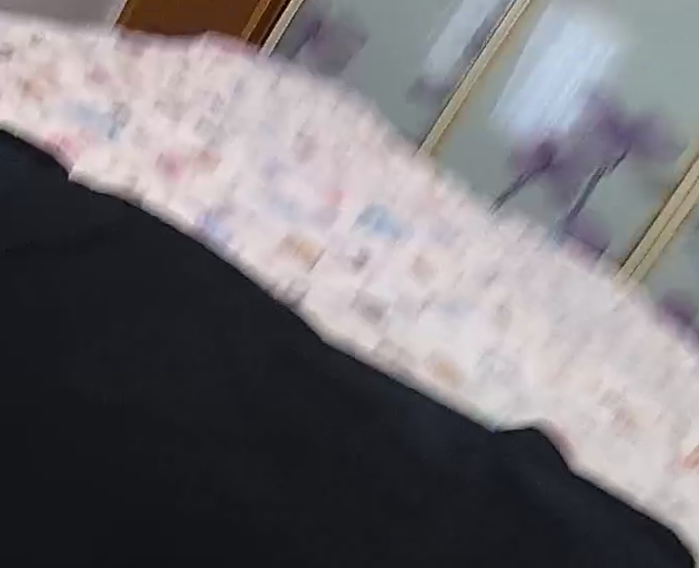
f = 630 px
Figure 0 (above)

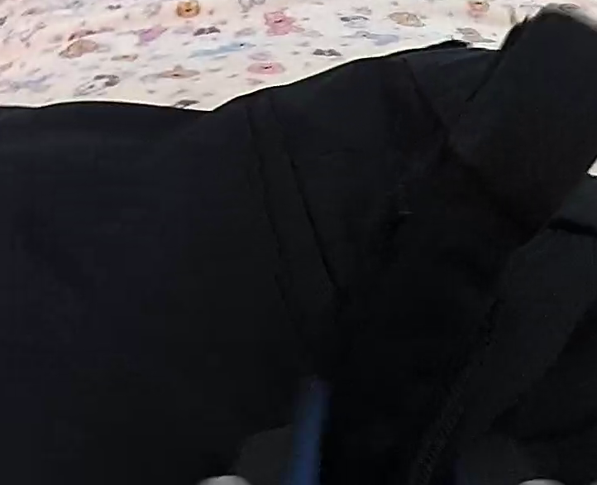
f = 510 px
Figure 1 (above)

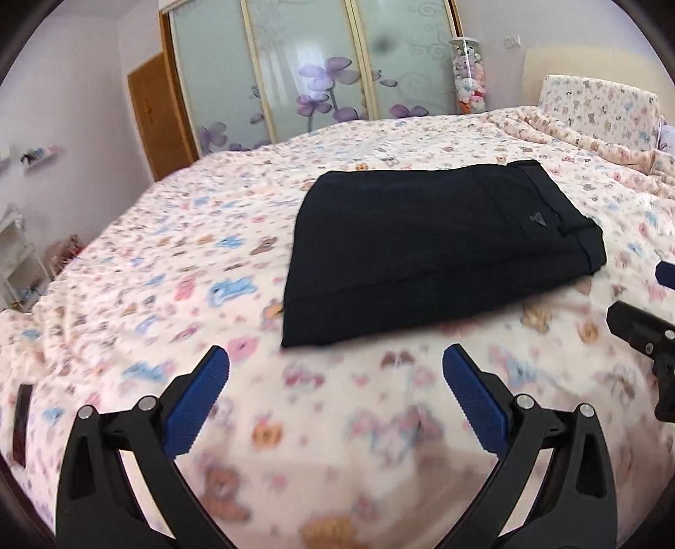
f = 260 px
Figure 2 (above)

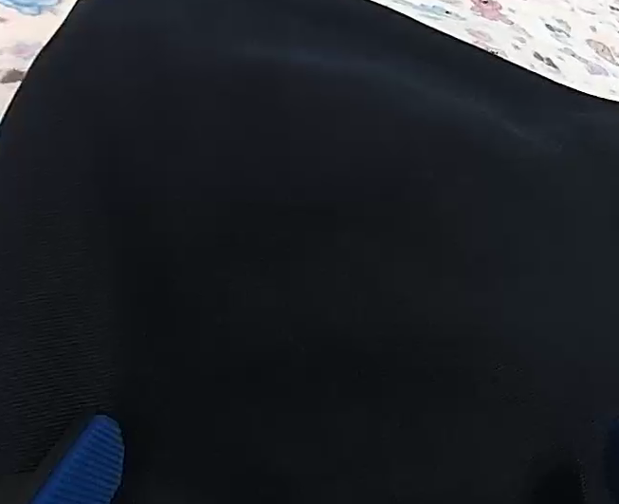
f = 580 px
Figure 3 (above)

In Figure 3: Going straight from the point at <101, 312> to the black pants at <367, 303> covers six centimetres.
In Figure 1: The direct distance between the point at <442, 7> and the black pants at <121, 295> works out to forty-six centimetres.
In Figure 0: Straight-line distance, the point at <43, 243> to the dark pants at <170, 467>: ten centimetres.
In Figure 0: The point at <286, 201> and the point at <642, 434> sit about thirty-six centimetres from each other.
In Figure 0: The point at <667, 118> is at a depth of one hundred ninety-nine centimetres.
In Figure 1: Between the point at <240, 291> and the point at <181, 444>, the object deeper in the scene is the point at <240, 291>.
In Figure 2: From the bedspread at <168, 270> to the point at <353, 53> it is two hundred fourteen centimetres.
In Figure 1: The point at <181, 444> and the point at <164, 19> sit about forty-three centimetres from each other.
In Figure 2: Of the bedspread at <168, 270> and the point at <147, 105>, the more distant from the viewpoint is the point at <147, 105>.
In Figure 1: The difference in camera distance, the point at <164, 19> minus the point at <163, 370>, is thirty-two centimetres.
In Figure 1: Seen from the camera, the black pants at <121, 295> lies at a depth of fifteen centimetres.
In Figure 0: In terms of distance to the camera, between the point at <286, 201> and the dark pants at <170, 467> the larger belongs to the point at <286, 201>.
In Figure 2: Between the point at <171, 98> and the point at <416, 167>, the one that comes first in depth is the point at <416, 167>.
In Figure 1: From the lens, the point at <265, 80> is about thirty-four centimetres away.
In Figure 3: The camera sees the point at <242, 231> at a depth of thirteen centimetres.
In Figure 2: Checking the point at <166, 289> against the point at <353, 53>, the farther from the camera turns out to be the point at <353, 53>.
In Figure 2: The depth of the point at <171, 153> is two hundred twenty centimetres.
